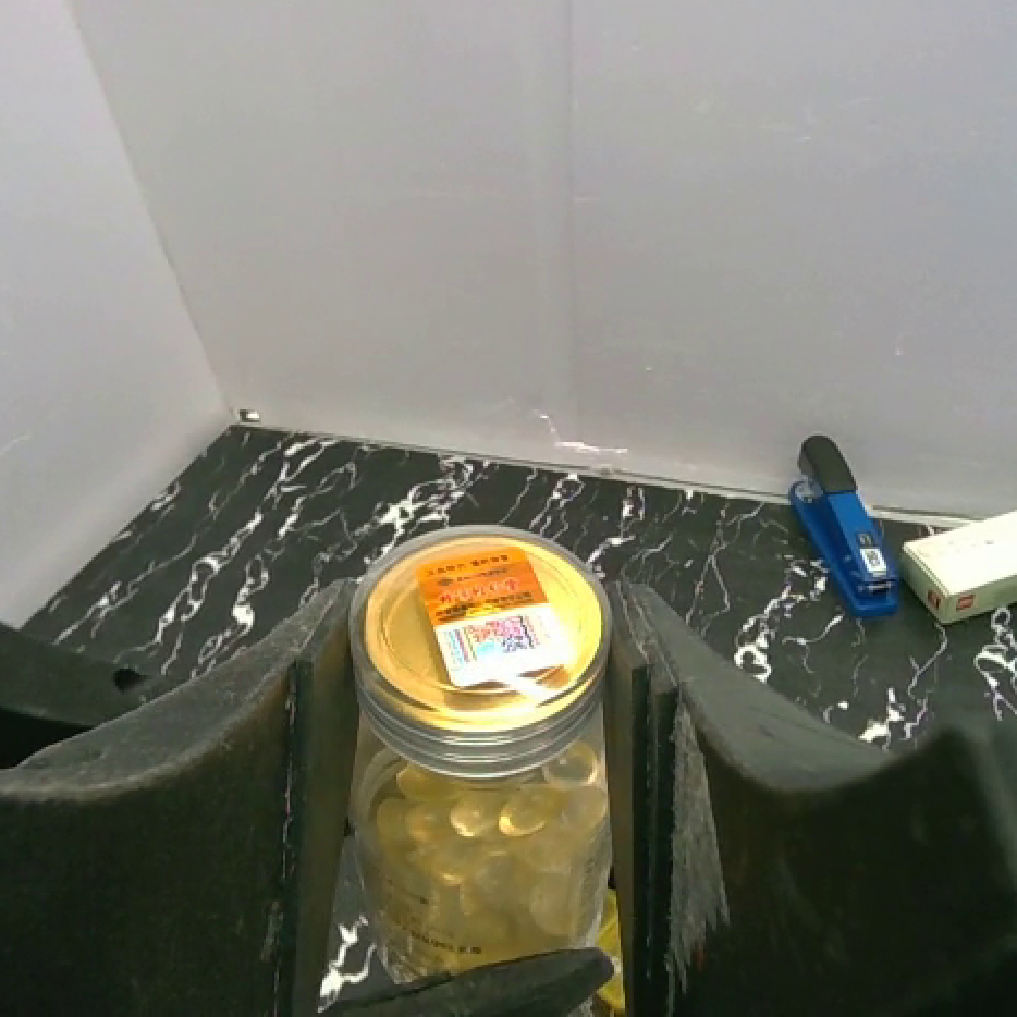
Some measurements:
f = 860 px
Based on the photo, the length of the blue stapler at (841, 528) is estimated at 14.5 cm.
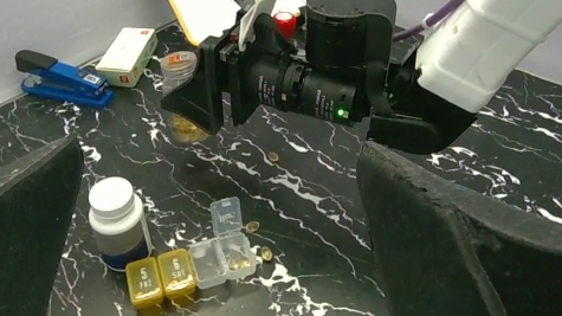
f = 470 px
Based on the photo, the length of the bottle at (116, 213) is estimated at 8.4 cm.
